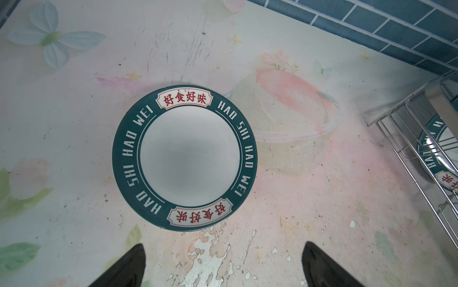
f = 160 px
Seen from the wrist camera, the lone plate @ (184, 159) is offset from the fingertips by 53mm to the left.
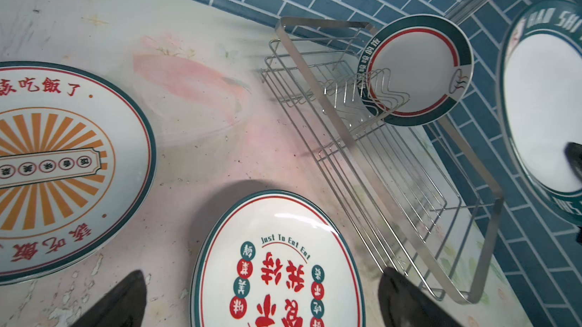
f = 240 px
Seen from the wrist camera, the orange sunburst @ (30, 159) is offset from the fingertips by 195mm to the left.
